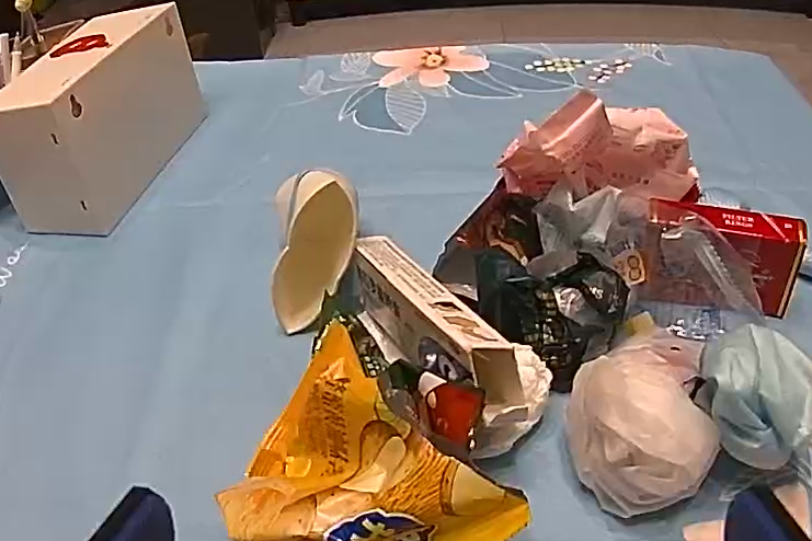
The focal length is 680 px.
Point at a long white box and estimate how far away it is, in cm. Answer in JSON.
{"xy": [431, 313], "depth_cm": 28.4}
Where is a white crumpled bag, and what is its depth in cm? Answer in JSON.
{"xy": [639, 428], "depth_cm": 24.9}
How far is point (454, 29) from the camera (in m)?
1.756
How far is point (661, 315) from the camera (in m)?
0.365
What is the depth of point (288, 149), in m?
0.523
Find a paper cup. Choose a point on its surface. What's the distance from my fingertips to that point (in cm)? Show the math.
Where the fingertips would meet: at (445, 482), depth ≈ 13.1 cm
Paper cup: at (316, 248), depth ≈ 34.7 cm
Forward = object depth - fingertip depth = 34.7 - 13.1 = 21.6 cm
Right of the fingertips ≈ -6.8 cm
Down from the fingertips ≈ -6.5 cm
Total distance = √(forward² + right² + down²) = √(21.6² + (-6.8)² + (-6.5)²) = 23.6 cm
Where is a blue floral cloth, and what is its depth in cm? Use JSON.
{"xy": [36, 390], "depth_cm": 35.5}
